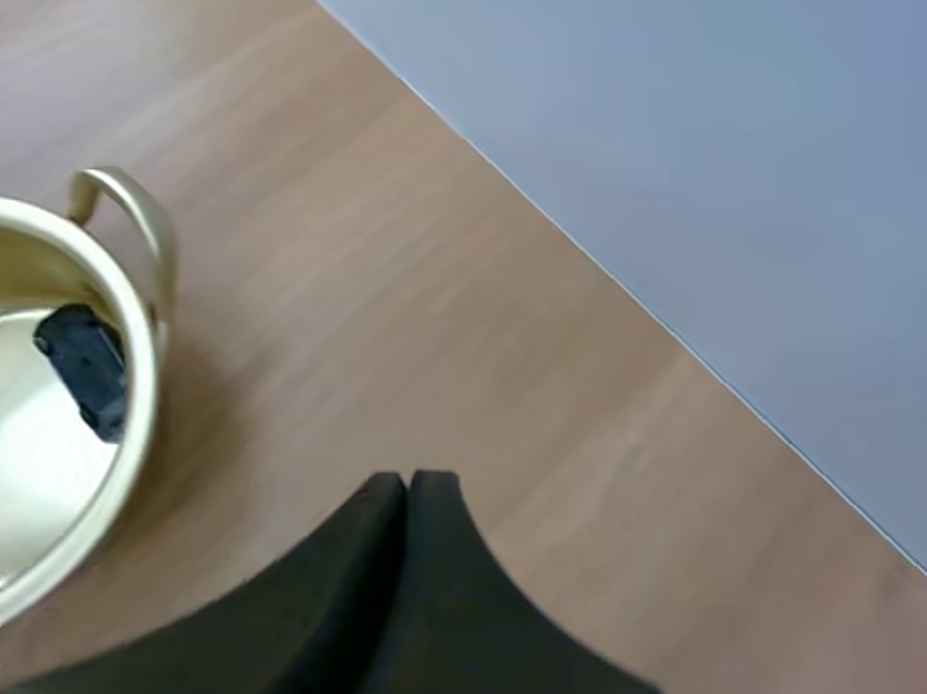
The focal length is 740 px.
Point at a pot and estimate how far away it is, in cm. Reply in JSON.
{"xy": [4, 490], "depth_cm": 30.8}
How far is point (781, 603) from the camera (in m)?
0.314
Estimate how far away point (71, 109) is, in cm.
37.8
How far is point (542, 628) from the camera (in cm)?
6.9
